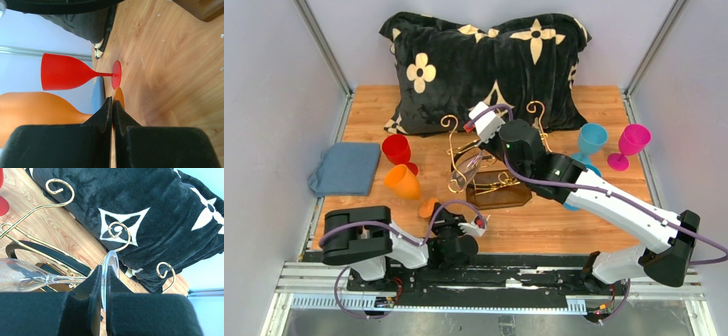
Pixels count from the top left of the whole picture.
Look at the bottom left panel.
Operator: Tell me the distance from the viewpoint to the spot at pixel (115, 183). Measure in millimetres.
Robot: 326mm
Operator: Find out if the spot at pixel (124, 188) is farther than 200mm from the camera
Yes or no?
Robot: yes
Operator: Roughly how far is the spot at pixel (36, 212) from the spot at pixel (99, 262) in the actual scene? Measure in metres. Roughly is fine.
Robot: 0.27m
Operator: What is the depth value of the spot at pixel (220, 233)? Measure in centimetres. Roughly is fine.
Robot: 38cm
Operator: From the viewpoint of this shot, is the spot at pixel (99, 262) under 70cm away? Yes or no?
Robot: yes
